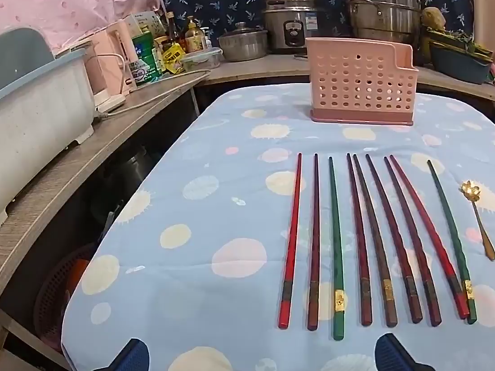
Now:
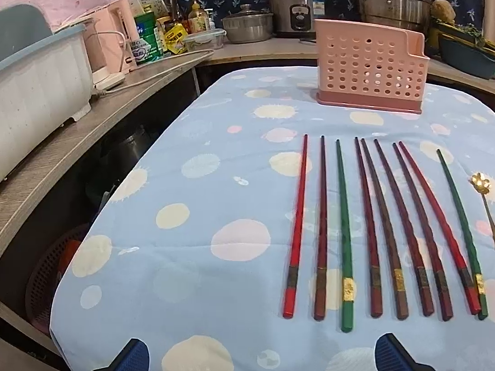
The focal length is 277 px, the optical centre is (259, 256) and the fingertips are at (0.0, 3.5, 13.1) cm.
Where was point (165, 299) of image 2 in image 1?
[170, 315]
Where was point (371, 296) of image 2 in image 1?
[361, 306]
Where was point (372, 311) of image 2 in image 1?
[363, 320]
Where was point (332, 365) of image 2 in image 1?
out of view
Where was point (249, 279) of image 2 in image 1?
[247, 293]
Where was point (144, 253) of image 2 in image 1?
[149, 272]
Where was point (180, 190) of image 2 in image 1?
[182, 211]
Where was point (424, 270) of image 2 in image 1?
[412, 280]
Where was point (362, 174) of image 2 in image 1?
[353, 190]
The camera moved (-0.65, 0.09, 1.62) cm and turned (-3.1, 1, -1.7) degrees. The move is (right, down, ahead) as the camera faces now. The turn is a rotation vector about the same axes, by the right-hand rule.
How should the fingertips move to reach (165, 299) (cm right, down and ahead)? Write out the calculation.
Same point in image 1: (170, 315)
Lens distortion: small
Corrected for the turn = (170, 315) rotated by (3.1, -1, 1.7) degrees = (164, 297)
Shift in y = 297 - 299 = -2 px, too small to triangulate
Depth ~ 20.0 cm
Right of the camera ~ -7.2 cm
Down from the camera ~ 3.3 cm
From the fingertips = (right, down, depth) - fingertips = (-7.2, 3.3, 20.0) - (0.0, 3.5, 13.1) = (-7.2, -0.2, 6.9) cm
Between the fingers? no
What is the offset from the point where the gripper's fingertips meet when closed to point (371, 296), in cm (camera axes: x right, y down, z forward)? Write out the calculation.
Same point in image 1: (361, 306)
Lens distortion: small
Corrected for the turn = (361, 306) rotated by (3.1, -1, 1.7) degrees = (353, 293)
Shift in x = 353 - 371 = -18 px
Pixels from centre = 353 - 259 = 94 px
Depth = (focal length * move right - pixels from centre * move ahead) / shift = (277 * (-0.65) - 94 * 1.62) / (-18) = (-180.05 - 152.28) / (-18) = -332.33 / (-18) = 18.5 cm
Right of the camera ~ 7.9 cm
Down from the camera ~ 2.8 cm
From the fingertips = (right, down, depth) - fingertips = (7.9, 2.8, 18.5) - (0.0, 3.5, 13.1) = (7.9, -0.7, 5.4) cm
Between the fingers? no
